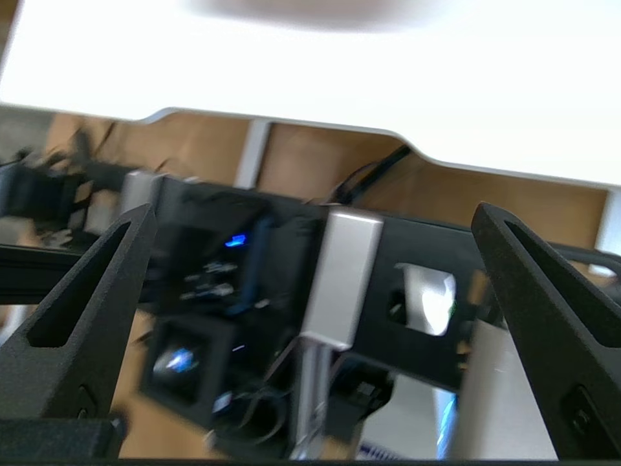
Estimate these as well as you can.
Along the viewing direction, how far away is the spot at (43, 88)? Answer: About 72.6 cm
Tell me how far into the scene the spot at (6, 200) sits, measured from the camera. Answer: About 50.4 cm
Could you check which is nearer to the camera, the spot at (121, 67) or the spot at (280, 340)? Answer: The spot at (280, 340)
How far from the camera would you say the spot at (190, 358) is? Answer: About 45.3 cm
What is the true 3D distance from the spot at (6, 200) to the spot at (190, 358)? Answer: About 31.9 cm
please estimate depth for the spot at (559, 24) Answer: About 41.9 cm
